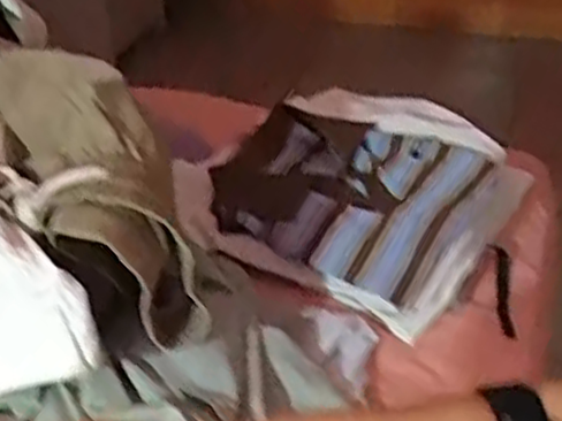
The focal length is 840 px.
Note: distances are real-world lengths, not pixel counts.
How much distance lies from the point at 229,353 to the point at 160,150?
0.180 m

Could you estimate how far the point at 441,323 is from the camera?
32.71 inches

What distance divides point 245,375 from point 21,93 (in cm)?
31.3

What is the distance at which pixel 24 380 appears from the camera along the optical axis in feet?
2.167

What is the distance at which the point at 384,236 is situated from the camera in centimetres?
84.1

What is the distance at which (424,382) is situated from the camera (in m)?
0.781

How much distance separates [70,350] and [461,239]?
0.394 meters

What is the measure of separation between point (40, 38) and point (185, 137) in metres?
0.236

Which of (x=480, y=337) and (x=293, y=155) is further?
(x=293, y=155)

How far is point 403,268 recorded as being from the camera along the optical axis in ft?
2.641

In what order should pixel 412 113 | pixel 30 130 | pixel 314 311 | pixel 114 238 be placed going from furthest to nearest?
pixel 412 113 > pixel 314 311 > pixel 30 130 > pixel 114 238

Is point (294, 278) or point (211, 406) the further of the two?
point (294, 278)

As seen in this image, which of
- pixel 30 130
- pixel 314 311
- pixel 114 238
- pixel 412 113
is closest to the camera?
pixel 114 238

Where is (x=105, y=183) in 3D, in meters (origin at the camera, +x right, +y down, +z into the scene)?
(-0.132, -0.020, 0.633)

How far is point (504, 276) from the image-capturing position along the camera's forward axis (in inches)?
35.59

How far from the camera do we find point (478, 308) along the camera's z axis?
848 millimetres

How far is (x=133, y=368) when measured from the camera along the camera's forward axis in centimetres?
69.8

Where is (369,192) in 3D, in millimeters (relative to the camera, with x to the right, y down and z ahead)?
(92, -19, 888)

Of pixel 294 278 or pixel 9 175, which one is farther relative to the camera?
pixel 294 278

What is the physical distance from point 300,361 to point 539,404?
422 mm

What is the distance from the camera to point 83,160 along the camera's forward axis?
67.1 cm

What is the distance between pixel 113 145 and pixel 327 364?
0.917 feet

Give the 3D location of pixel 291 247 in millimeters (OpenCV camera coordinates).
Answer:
(11, 38, 854)
